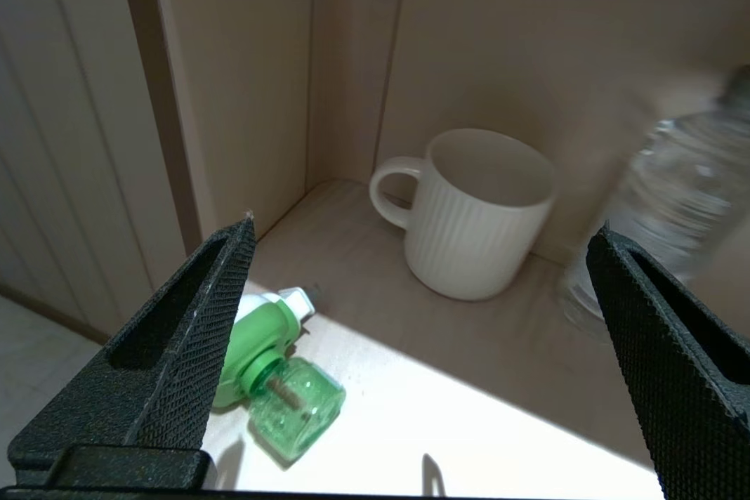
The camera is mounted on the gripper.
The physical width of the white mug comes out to 0.119 meters.
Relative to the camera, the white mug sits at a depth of 0.285 meters.
